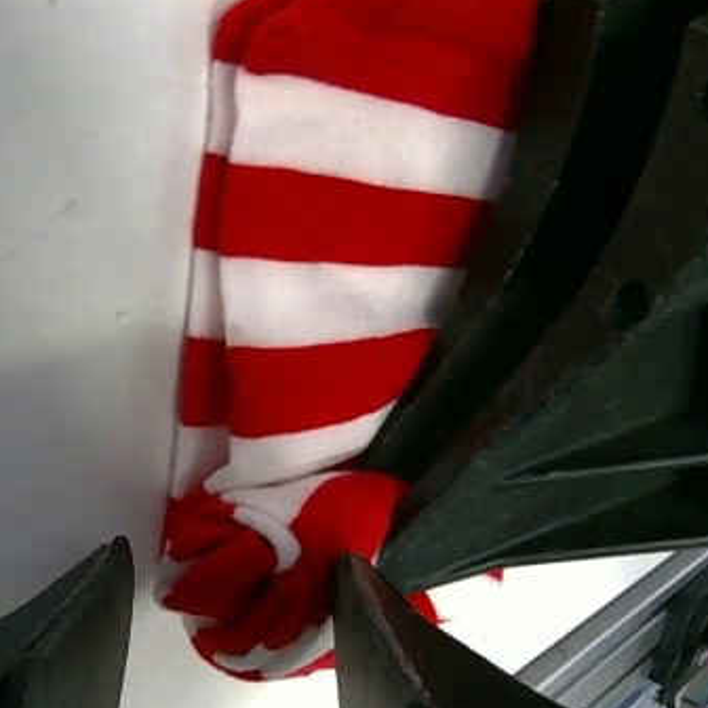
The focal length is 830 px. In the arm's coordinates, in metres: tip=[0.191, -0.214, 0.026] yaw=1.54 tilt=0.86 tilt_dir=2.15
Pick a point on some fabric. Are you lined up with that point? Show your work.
Fabric: at (367, 74)
Where the gripper would land if it went straight down: (189, 541)
Offset right in the image ≈ 0.037 m
Offset up in the image ≈ 0.081 m
Image right, in the arm's axes = (cos(yaw), sin(yaw)) = (cos(1.54), sin(1.54)) = (0.031, 1.000)
Image up, in the arm's axes = (-sin(yaw), cos(yaw)) = (-1.000, 0.031)
Move = offset right · image right + offset up · image up = 0.037 · (0.031, 1.000) + 0.081 · (-1.000, 0.031) = (-0.080, 0.040) m
Goal = tip + move = (0.191, -0.214) + (-0.080, 0.040) = (0.111, -0.174) m
Distance to move = √((-0.080)² + 0.040²) = 0.089 m
Lined up (within 0.02 m)? 0.089 ≥ 0.02, so no
